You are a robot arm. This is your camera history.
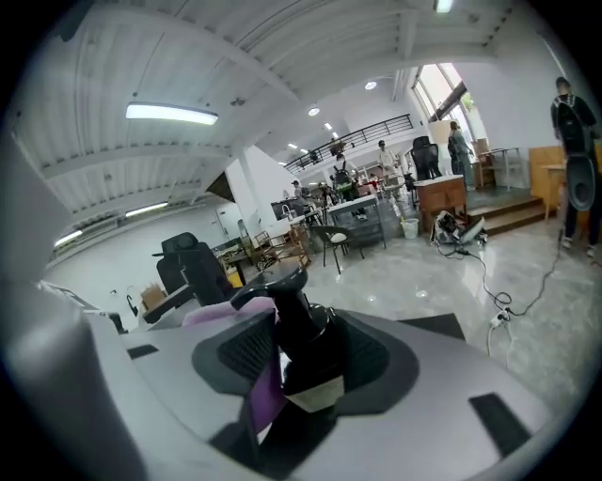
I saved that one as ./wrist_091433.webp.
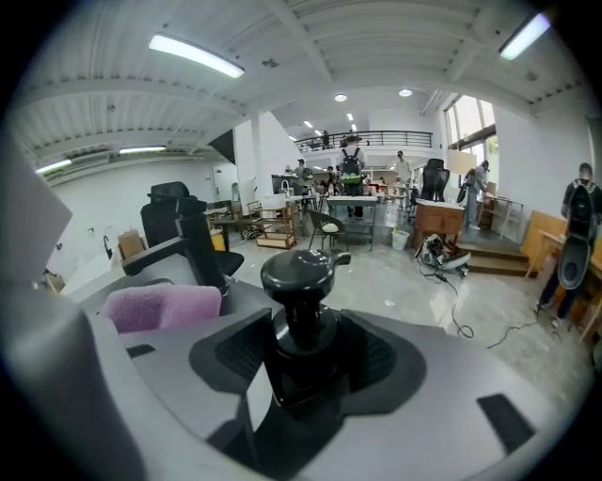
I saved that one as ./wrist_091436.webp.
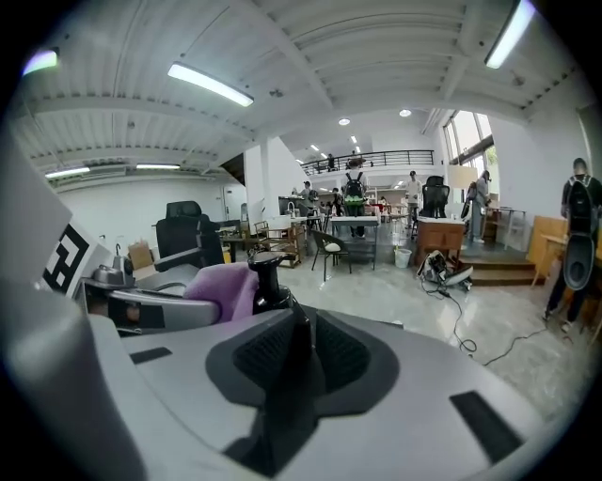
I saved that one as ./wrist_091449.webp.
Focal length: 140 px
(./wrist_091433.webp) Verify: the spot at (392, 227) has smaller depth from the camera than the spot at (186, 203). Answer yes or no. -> Yes
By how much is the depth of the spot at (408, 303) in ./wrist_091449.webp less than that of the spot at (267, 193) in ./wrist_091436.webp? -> 167cm
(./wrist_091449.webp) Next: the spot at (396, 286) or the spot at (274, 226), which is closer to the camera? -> The spot at (396, 286)
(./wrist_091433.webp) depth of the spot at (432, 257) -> About 126cm
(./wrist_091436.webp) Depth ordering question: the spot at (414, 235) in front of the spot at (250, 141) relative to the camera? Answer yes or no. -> Yes
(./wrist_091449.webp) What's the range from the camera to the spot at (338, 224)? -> About 220cm
